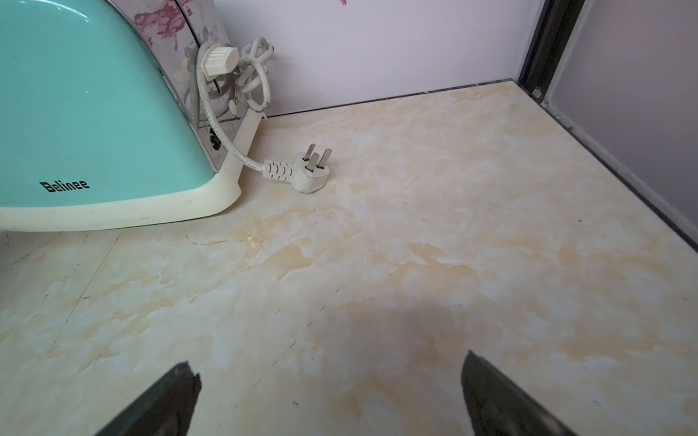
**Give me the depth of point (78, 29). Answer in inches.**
6 in

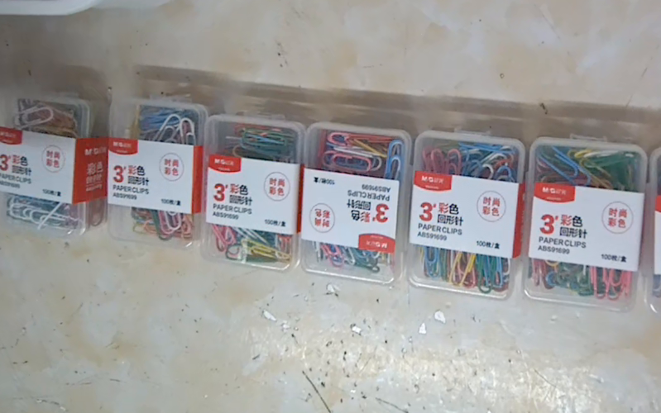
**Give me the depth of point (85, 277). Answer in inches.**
15 in

